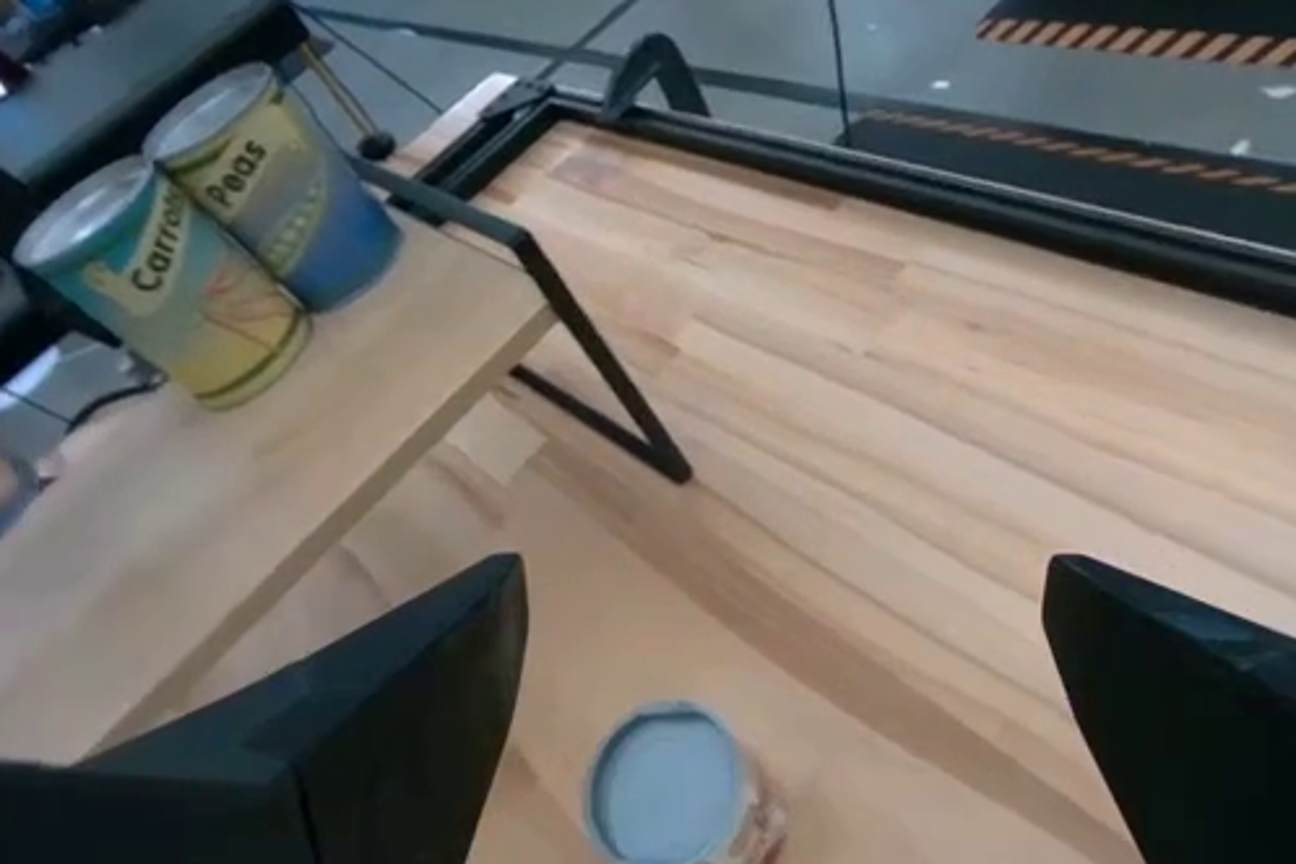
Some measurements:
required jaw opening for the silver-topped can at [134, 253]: 2.6 in
